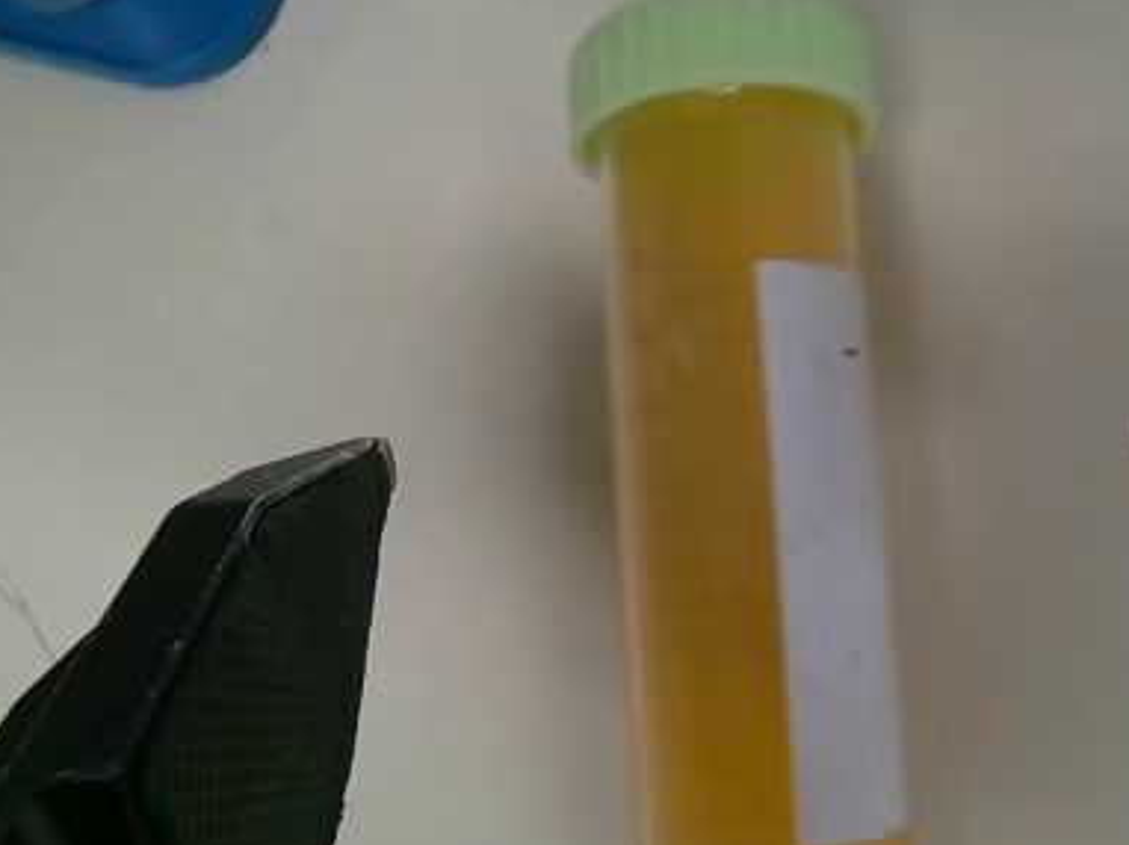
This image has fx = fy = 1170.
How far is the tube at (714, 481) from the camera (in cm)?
12.2
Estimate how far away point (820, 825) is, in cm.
11.2
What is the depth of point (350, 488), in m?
0.094
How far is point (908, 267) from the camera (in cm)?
14.2
